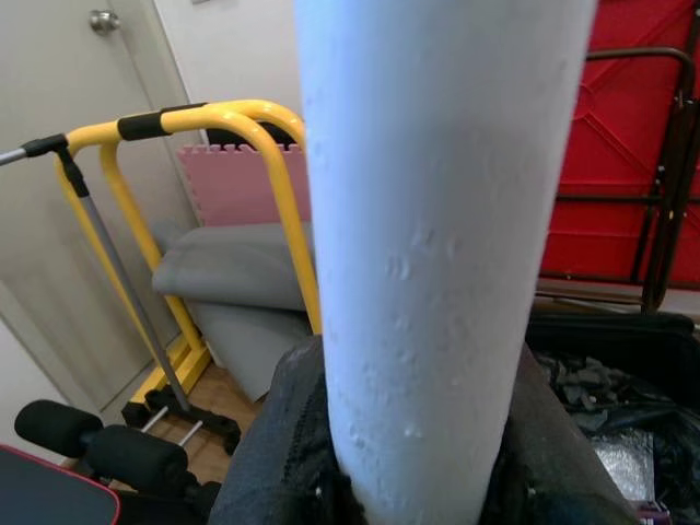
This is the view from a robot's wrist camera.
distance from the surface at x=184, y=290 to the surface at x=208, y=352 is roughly 32 centimeters
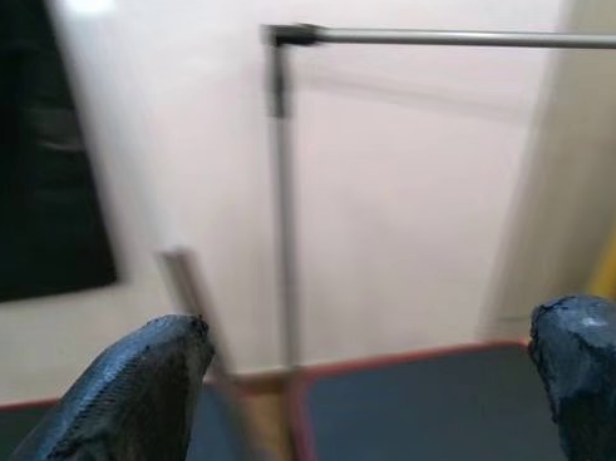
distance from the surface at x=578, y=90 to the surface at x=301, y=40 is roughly 51 centimeters
